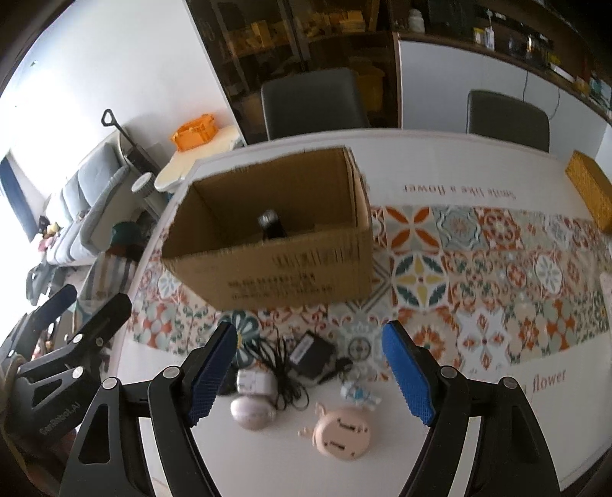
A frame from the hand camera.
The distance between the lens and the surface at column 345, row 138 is 21.5 inches.
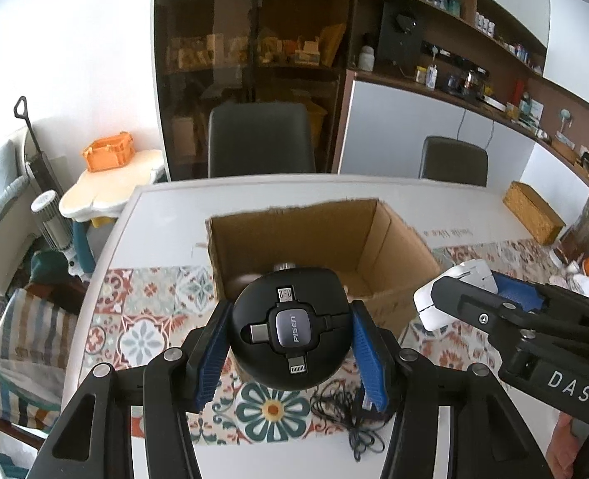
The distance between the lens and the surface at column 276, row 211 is 11.9 inches.
